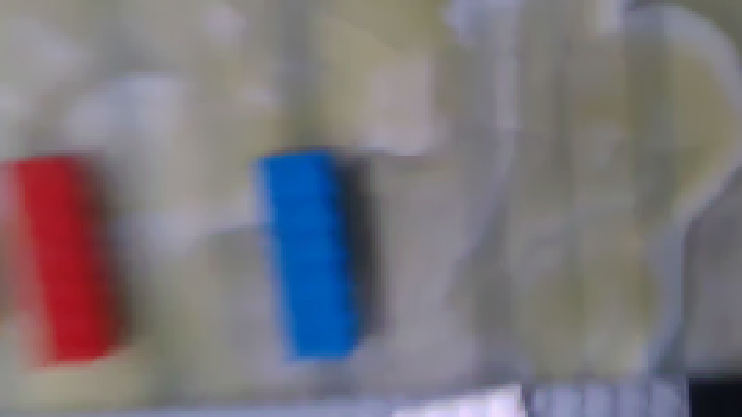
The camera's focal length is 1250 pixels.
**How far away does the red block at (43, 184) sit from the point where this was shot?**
About 32.6 centimeters from the camera.

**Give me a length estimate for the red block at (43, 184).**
Around 5.4 centimeters long.

